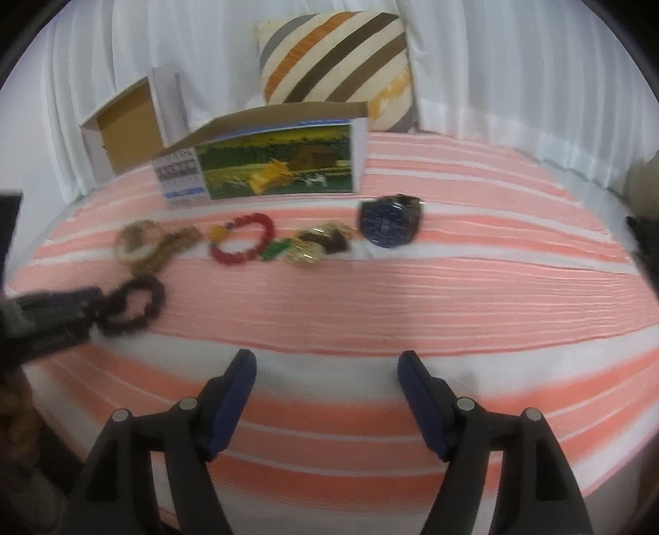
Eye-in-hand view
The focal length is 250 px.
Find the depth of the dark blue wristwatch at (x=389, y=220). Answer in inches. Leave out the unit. 7.2
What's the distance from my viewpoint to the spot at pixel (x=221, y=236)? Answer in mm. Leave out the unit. 218
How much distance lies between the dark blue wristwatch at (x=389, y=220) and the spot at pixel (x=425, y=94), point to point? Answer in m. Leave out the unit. 0.536
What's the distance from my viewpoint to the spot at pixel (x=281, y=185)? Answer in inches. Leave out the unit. 10.5
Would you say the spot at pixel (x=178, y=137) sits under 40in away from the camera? yes
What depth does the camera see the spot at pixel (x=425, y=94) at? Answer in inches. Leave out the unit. 18.0
